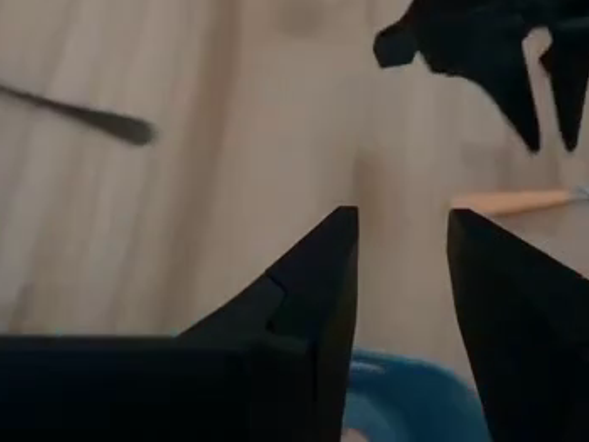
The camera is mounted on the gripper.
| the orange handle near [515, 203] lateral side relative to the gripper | Right |
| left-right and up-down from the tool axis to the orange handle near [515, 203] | Right by 4.7 inches, down by 6.0 inches |
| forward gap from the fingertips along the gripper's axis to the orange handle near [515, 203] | 12.8 inches |
